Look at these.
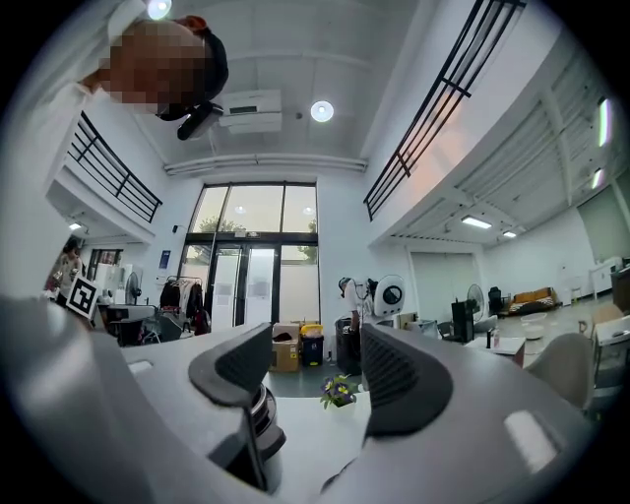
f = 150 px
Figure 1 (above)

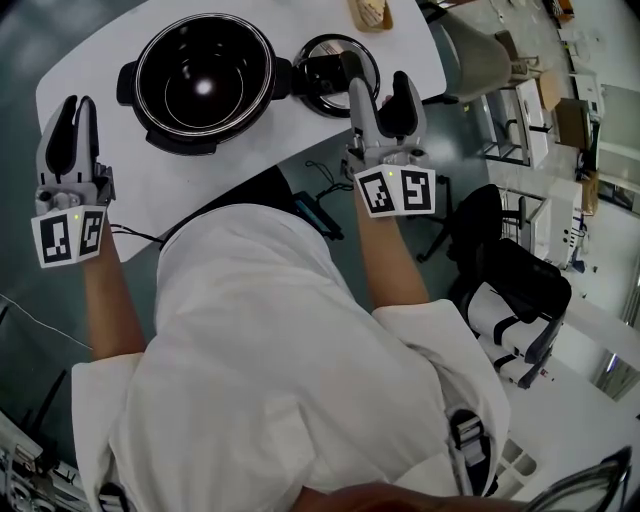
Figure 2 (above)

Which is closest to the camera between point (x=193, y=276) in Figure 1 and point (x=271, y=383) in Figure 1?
Point (x=271, y=383) in Figure 1
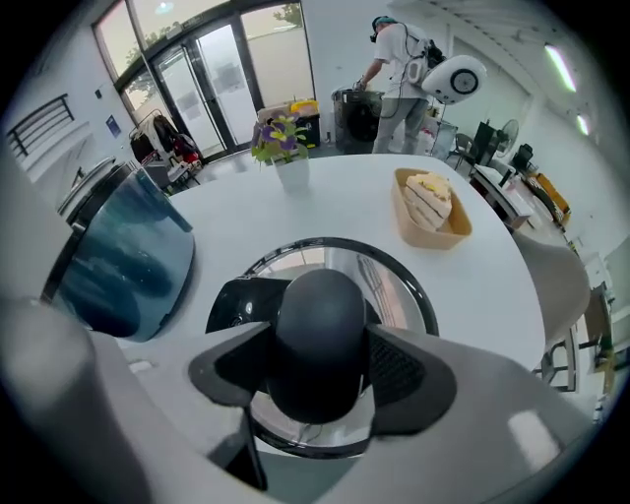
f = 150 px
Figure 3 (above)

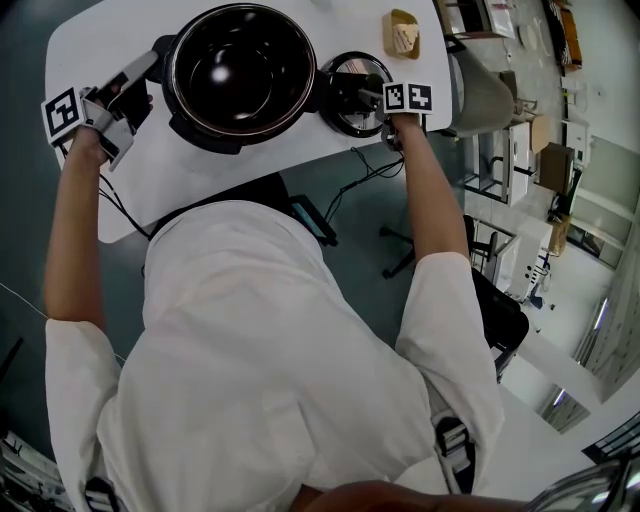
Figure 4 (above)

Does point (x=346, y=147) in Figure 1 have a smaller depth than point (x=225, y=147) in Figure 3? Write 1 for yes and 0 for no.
0
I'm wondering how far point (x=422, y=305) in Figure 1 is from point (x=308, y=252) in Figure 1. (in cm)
Around 327 centimetres
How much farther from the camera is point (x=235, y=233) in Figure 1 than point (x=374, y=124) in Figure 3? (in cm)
210 centimetres
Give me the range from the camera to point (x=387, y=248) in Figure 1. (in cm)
Around 354 centimetres
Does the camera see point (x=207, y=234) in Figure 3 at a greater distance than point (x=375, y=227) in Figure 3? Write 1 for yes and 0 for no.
1
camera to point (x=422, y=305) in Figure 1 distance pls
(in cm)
Around 321 centimetres
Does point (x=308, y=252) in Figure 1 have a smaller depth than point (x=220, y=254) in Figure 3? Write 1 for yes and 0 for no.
0
